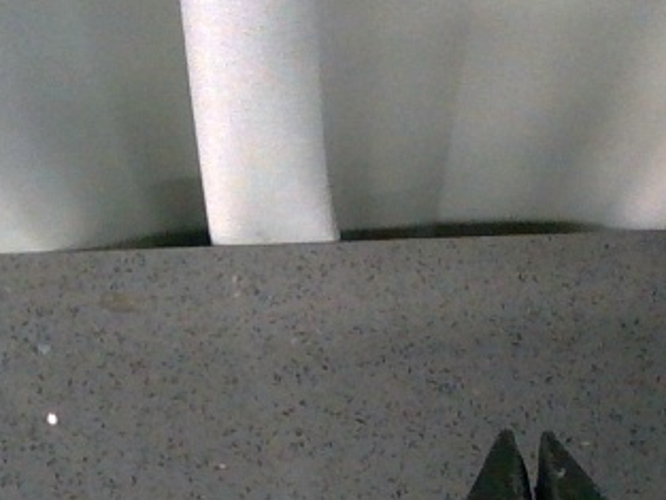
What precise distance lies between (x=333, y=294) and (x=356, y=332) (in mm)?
21

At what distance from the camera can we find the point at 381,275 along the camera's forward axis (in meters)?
0.369

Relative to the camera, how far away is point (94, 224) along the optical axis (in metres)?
0.374

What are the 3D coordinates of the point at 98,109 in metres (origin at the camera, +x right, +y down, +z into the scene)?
(-0.088, -0.053, 0.339)

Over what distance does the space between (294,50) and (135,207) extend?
149 mm

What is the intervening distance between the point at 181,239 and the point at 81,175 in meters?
0.060

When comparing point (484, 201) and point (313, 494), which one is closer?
point (313, 494)

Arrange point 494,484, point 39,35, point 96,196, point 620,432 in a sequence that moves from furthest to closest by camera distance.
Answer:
1. point 96,196
2. point 620,432
3. point 39,35
4. point 494,484

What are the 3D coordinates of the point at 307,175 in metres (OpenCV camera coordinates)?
(-0.009, -0.028, 0.326)

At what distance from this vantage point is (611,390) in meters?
0.339

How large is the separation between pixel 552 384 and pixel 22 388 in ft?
0.682

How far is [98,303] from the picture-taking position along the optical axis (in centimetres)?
36.0

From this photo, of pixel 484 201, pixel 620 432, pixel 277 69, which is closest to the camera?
pixel 277 69

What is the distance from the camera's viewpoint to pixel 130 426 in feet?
1.078

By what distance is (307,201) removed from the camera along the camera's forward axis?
34.4 centimetres

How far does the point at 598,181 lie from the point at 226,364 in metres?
0.189

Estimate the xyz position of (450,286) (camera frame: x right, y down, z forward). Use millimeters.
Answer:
(51, 16, 367)

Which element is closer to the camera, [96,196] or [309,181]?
[309,181]

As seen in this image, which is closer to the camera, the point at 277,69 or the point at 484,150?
the point at 277,69

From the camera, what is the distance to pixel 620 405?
0.336 meters

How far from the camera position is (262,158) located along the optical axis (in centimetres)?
31.3

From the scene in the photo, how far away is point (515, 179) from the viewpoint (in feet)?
1.284

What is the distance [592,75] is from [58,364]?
241 millimetres
